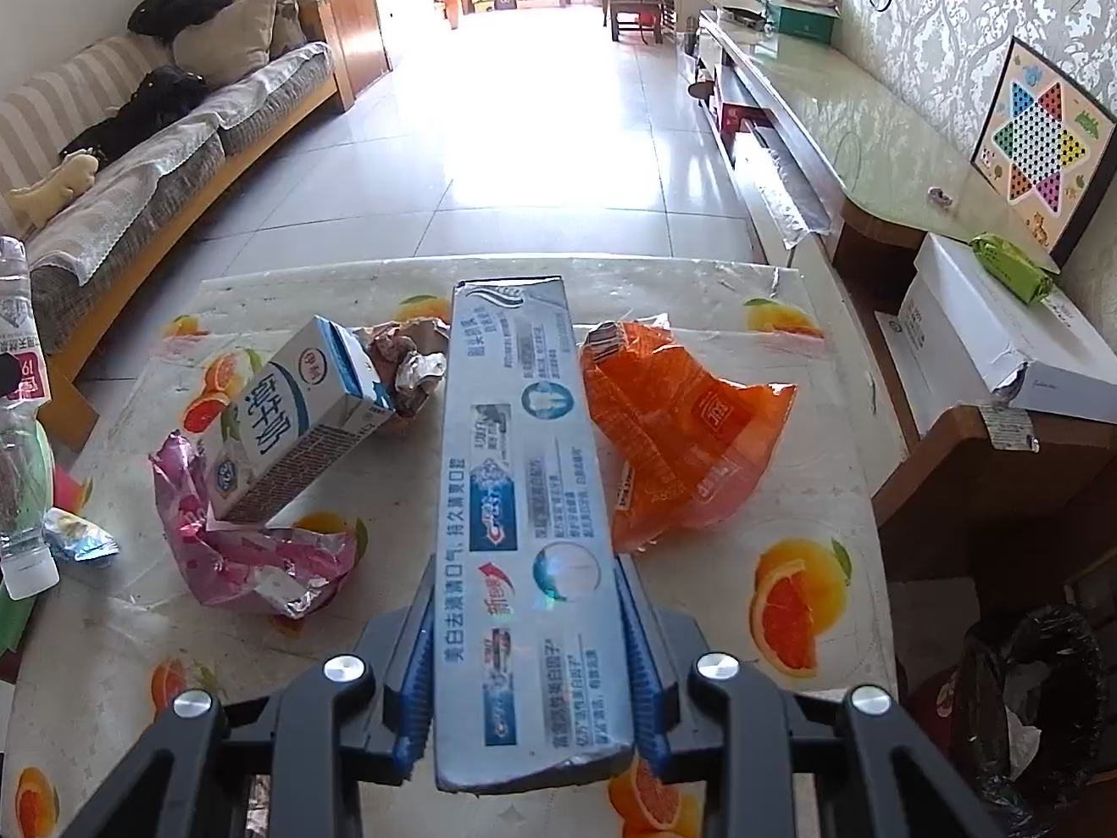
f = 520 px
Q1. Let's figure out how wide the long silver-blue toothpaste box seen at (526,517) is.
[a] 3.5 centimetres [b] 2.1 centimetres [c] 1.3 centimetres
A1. a

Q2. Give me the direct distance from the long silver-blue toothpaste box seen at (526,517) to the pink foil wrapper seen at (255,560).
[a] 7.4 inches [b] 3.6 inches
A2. a

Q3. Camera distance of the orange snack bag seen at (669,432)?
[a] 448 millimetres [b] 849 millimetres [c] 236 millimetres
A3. c

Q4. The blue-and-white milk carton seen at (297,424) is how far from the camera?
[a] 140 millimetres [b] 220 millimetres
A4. b

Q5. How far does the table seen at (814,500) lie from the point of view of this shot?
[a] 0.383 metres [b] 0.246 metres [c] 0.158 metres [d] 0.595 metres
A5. b

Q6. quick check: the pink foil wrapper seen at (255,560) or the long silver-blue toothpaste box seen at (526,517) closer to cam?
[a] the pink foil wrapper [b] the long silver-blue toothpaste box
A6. b

